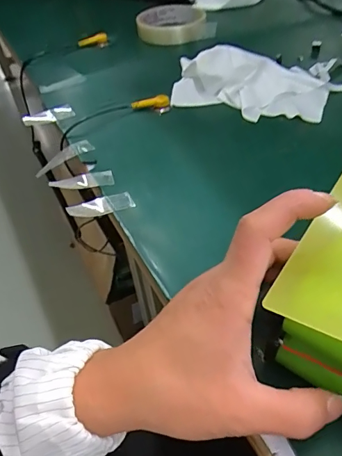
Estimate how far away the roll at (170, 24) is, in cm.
60.0
